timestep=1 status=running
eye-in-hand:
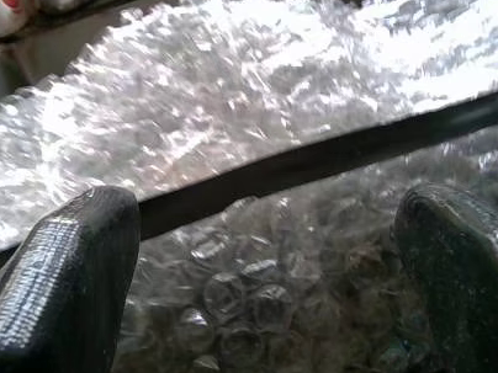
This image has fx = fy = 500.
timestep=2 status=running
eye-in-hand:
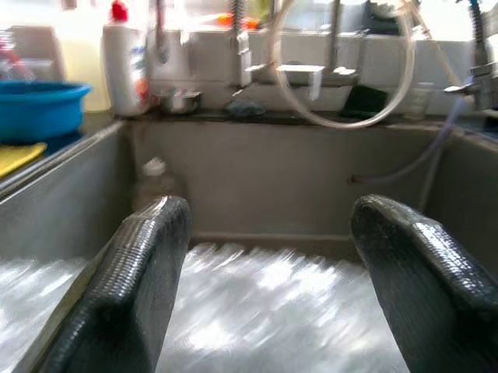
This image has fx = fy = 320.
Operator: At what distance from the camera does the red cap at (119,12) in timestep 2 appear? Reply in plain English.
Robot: It's 17.9 inches away.
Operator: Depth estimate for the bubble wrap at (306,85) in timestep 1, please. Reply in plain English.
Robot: Close to 5.3 inches.
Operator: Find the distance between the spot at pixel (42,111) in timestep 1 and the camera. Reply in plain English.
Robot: The spot at pixel (42,111) in timestep 1 sits about 6.3 inches away.
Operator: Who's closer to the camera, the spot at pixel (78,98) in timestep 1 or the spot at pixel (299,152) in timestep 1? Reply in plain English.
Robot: The spot at pixel (299,152) in timestep 1, it seems.
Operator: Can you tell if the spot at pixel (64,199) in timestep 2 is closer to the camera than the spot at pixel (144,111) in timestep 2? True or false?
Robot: True
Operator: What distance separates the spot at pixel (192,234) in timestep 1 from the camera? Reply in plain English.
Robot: Looks like 5.0 inches.
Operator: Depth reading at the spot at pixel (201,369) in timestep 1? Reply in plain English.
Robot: Its depth is about 5.1 inches.
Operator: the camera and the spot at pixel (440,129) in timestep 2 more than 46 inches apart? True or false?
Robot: False
